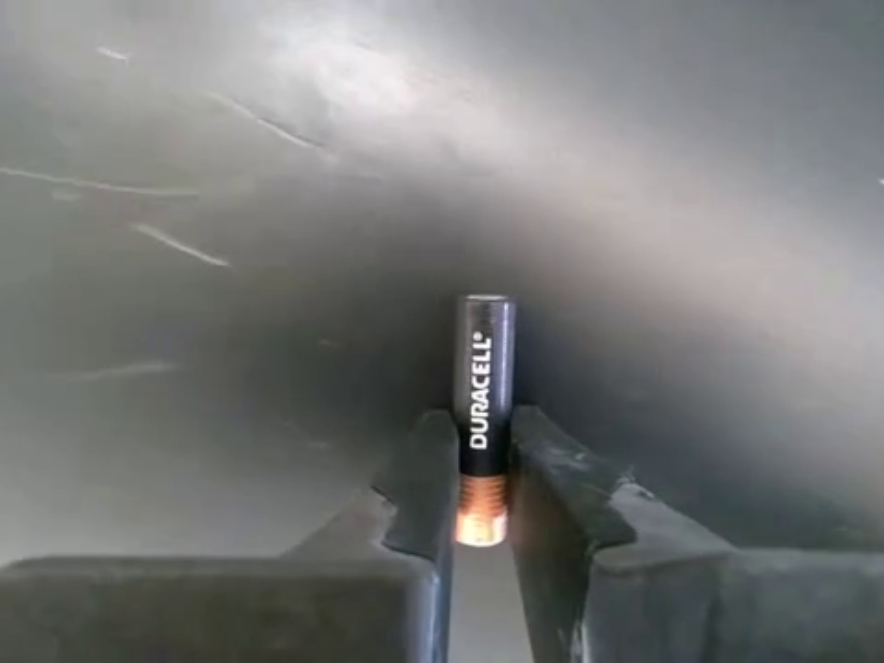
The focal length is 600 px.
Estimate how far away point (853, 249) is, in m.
0.110
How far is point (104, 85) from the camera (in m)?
0.110
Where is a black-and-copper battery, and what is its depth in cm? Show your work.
Pixel: (485, 337)
Endpoints: (476, 546), (487, 295)
Size in pixels = sqrt((487 - 476)^2 + (546 - 295)^2) = 251 px
Physical size: about 4.3 cm
Distance from the camera = focal length * physical size / size in pixels = 600 * 4.3 / 251 = 10.3 cm
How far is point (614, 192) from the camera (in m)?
0.110
